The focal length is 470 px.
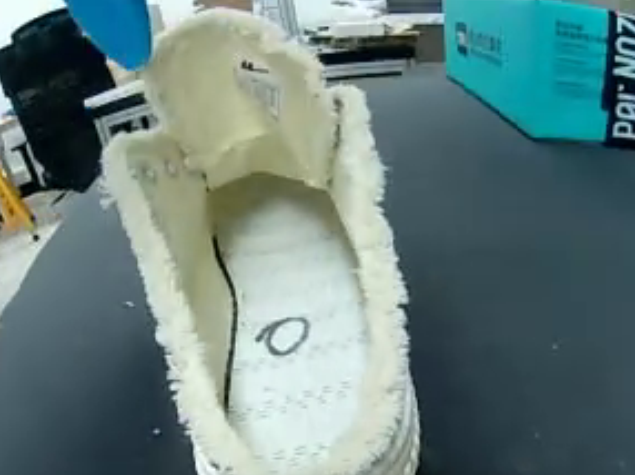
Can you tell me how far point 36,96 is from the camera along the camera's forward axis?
69.05 inches

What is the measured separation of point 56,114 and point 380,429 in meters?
2.12

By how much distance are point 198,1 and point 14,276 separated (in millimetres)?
1717

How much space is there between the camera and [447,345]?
19.6 centimetres

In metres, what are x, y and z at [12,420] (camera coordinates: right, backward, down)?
(-0.158, -0.188, 0.082)

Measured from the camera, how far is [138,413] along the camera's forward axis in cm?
18.2

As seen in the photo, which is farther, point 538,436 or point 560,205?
point 560,205

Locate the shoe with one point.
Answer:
(287,340)

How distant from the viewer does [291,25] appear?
1.35m

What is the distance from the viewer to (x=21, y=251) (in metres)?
2.48

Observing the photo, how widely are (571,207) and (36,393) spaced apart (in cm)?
35.6

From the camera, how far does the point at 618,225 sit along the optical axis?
27.7 cm

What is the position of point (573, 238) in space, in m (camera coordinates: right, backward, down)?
(0.160, -0.264, -0.008)

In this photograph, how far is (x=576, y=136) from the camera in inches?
16.29

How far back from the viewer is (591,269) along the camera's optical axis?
0.23 metres

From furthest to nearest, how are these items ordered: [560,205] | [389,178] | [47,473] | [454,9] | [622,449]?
[454,9] > [389,178] > [560,205] > [47,473] > [622,449]

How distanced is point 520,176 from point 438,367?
225mm

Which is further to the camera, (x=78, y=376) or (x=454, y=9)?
(x=454, y=9)
